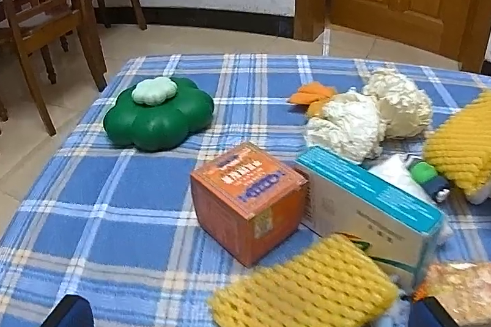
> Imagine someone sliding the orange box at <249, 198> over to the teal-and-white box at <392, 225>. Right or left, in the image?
right
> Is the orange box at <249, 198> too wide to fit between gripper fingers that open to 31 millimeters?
yes
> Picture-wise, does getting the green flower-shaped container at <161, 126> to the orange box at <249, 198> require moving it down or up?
down
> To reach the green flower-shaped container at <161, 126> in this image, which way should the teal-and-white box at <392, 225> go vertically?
up
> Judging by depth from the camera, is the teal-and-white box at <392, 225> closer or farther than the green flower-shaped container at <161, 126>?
closer
